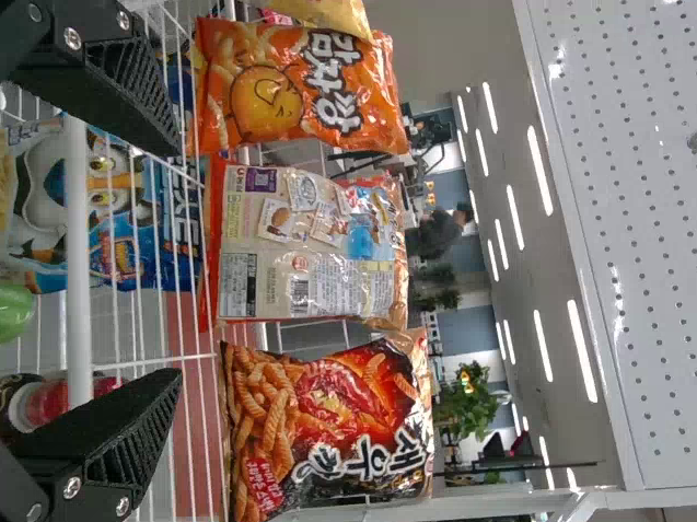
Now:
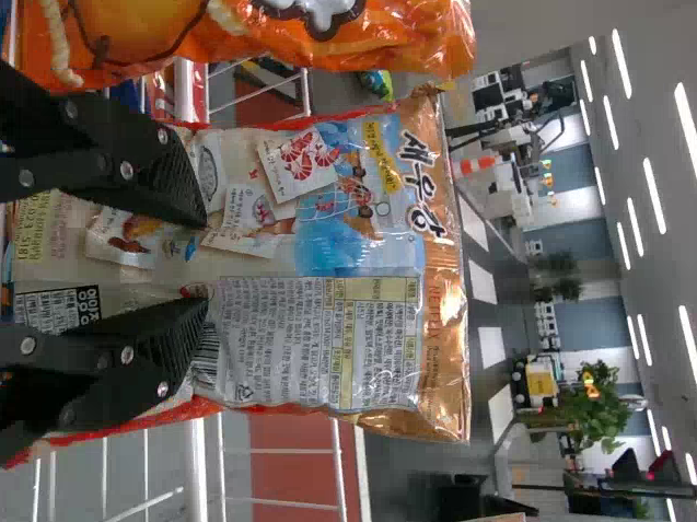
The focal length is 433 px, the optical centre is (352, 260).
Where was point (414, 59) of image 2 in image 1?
[383, 146]
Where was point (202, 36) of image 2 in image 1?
[294, 133]
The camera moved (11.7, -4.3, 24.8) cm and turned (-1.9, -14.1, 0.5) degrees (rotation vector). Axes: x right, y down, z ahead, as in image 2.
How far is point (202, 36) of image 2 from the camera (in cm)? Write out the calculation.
Match in image 1: (294, 133)
Lens distortion: small
Corrected for the turn = (294, 133) rotated by (1.9, 14.1, -0.5) degrees = (400, 118)
Parallax in x = 400 - 202 = 198 px
Pixels from centre = 400 - 352 = 48 px
Depth = (focal length * move right - pixels from centre * move ahead) / parallax = (433 * 11.7 - 48 * 24.8) / 198 = (5066.1 - 1190.4) / 198 = 3875.7 / 198 = 19.6 cm
